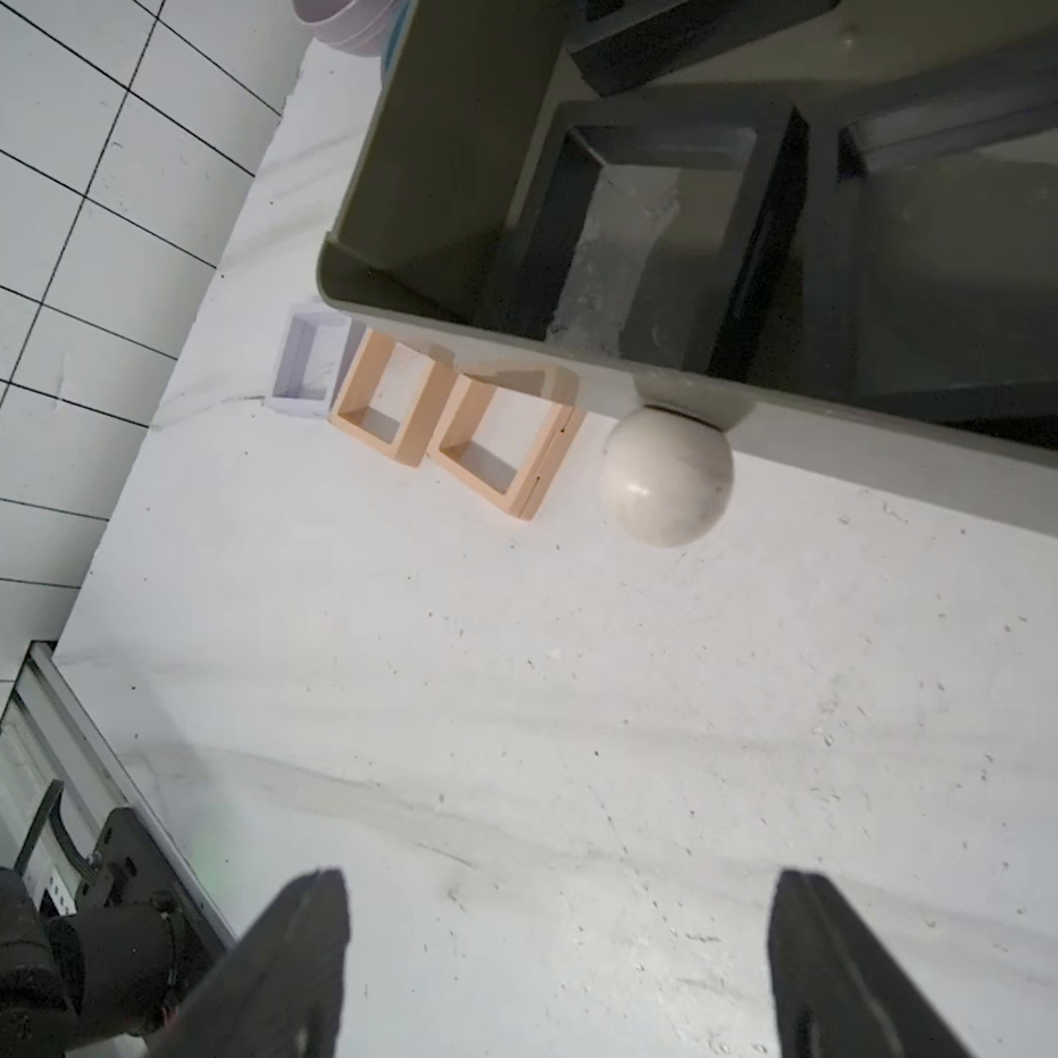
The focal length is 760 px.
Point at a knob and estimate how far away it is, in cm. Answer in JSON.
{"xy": [666, 474], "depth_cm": 14.9}
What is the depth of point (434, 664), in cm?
40.3
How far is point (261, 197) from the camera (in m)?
0.612
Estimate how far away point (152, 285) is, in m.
0.616
